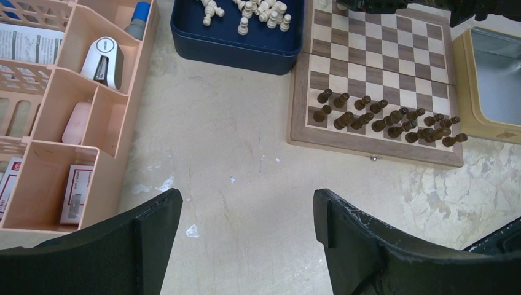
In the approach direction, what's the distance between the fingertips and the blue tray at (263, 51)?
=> 26.5 cm
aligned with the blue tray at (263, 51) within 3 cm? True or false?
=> false
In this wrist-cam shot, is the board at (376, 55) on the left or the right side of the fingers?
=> right
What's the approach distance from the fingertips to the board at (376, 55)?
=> 32.9 cm
